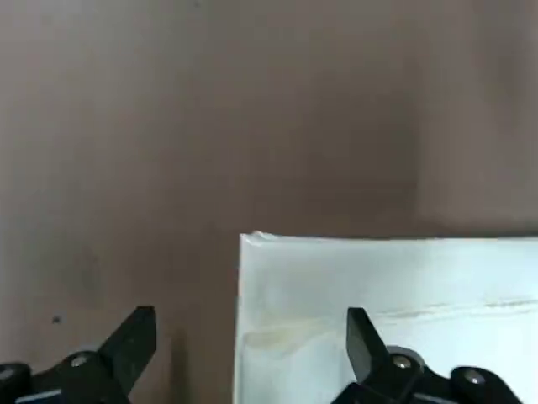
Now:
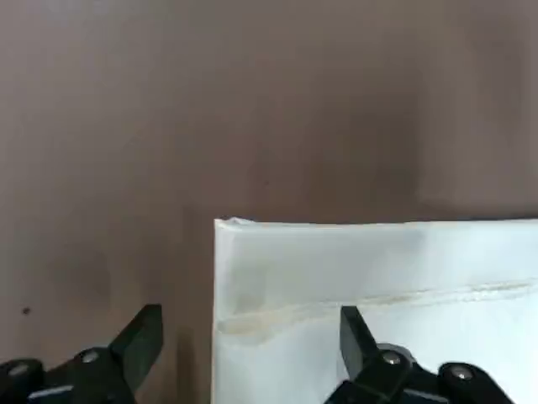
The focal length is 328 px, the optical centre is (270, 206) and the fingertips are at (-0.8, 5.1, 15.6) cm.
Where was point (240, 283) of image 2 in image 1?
[263, 296]
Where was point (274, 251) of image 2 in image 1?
[293, 265]
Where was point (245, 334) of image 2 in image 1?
[268, 345]
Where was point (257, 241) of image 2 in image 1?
[277, 255]
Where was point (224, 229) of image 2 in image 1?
[248, 243]
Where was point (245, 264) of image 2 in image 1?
[266, 278]
